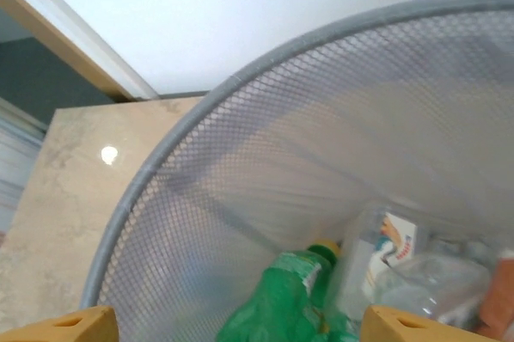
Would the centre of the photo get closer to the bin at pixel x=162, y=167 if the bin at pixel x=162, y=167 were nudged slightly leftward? no
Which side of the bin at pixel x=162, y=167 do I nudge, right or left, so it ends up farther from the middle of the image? right
